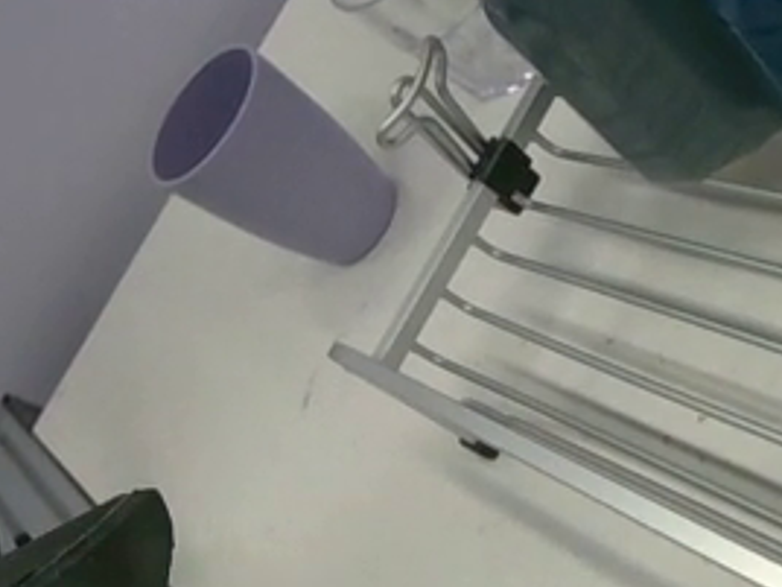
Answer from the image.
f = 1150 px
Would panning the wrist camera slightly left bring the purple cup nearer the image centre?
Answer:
yes
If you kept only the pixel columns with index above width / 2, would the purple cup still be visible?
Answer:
no
